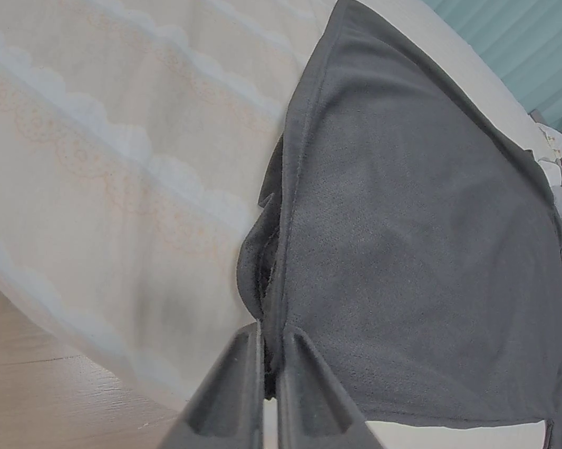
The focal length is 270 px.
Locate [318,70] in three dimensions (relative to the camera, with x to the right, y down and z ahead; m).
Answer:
(0.029, -0.115, 0.185)

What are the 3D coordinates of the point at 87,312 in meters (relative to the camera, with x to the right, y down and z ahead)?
(-0.075, 0.037, 0.091)

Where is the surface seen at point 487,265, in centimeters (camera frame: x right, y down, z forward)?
(19.2, 4.3, 21.9)

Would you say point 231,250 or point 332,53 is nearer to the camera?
point 231,250

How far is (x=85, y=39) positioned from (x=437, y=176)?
279 millimetres

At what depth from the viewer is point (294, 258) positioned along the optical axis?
0.426 ft

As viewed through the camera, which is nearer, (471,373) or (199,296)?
(199,296)

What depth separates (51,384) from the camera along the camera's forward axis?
0.333 m

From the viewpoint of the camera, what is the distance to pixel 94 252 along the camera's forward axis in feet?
0.308

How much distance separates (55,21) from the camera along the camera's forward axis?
4.08 inches

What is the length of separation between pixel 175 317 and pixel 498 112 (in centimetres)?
78.3

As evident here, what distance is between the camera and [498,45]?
1.079m

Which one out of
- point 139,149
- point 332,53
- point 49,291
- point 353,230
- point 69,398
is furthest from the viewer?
point 69,398

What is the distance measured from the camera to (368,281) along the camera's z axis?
0.150 metres

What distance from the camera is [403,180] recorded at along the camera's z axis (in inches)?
7.62

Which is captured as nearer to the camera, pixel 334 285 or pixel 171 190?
pixel 171 190

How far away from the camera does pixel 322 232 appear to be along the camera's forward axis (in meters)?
0.142

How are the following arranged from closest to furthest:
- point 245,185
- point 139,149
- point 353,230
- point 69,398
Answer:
point 139,149 → point 245,185 → point 353,230 → point 69,398

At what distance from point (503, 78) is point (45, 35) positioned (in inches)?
78.16

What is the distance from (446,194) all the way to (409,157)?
0.049 m

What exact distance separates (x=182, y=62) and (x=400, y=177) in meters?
0.169

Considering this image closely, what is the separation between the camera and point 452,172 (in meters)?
0.234

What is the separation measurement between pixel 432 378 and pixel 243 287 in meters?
0.142
